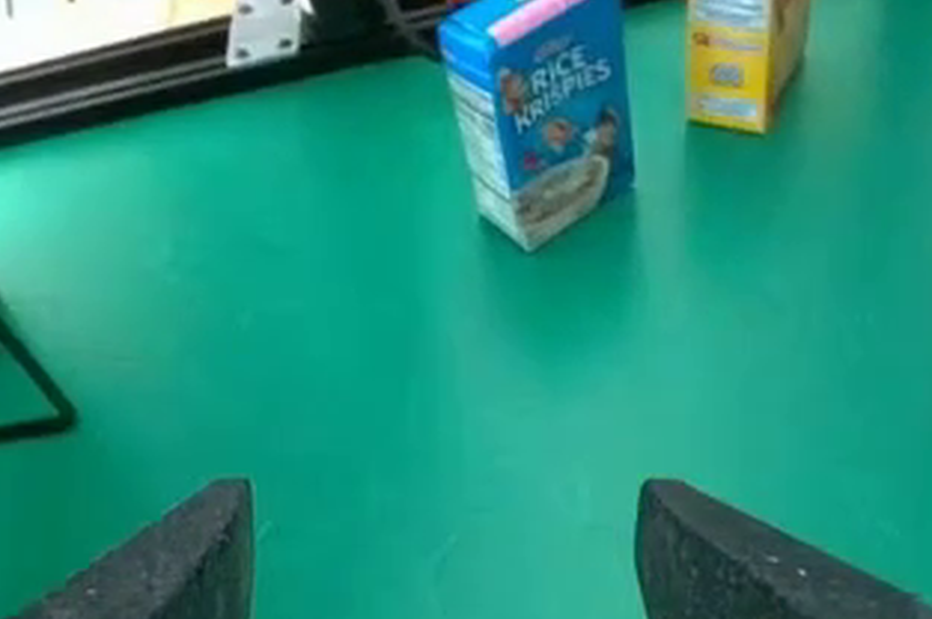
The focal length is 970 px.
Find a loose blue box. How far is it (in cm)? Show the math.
Location: (540, 96)
Opposite edges: (455, 120), (626, 80)
Size in the image = sqrt((626 - 455)^2 + (120 - 80)^2) = 176 px
Actual size: about 8.3 cm
Depth = focal length * actual size / size in the image = 970 * 8.3 / 176 = 45.7 cm
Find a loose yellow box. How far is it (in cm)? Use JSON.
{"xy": [745, 10], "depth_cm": 45.4}
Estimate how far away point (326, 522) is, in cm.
42.8
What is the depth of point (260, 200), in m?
0.57
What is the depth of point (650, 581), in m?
0.10
